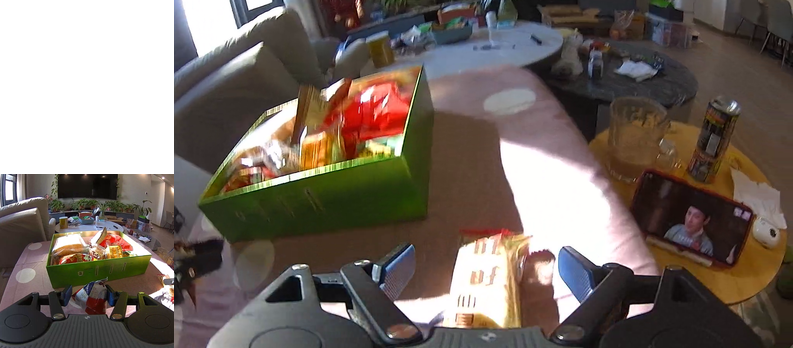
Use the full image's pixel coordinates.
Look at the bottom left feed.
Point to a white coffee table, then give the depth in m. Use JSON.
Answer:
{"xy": [87, 226], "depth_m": 1.006}

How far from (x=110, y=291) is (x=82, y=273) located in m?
0.111

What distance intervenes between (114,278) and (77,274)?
0.100m

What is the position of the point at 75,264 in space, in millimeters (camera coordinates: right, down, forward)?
(-23, 6, 199)

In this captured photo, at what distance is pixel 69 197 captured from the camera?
2.052 metres

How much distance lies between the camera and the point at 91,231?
1.219ft

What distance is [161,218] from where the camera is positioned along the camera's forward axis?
2.921m

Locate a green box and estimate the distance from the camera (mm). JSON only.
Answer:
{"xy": [100, 270], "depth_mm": 223}

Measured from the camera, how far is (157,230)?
2.736m

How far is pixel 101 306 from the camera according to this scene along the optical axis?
113mm

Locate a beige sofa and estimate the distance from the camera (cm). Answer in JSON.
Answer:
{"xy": [13, 227], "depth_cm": 40.4}

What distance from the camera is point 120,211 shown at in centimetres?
237.7

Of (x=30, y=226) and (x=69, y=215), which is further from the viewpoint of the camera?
(x=69, y=215)

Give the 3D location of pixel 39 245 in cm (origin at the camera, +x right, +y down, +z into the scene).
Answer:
(-21.6, -7.4, 41.9)

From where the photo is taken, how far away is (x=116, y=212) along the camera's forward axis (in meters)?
2.327

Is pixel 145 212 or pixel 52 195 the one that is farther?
pixel 145 212

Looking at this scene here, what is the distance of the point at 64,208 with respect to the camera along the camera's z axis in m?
2.163

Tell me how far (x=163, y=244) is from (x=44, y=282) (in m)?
2.563

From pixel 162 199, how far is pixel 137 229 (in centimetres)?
218.9

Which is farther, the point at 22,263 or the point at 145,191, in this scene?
the point at 145,191
